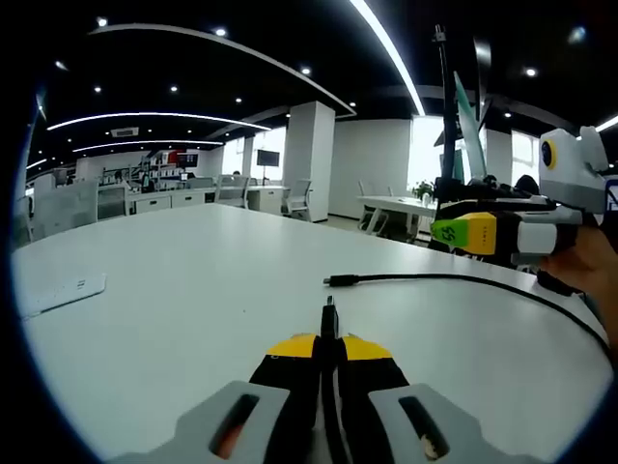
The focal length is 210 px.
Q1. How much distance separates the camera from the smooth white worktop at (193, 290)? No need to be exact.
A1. 17 centimetres

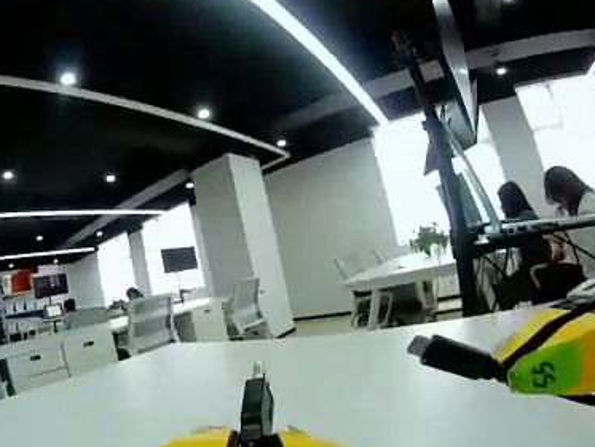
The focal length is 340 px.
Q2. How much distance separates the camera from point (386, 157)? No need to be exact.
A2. 485 centimetres

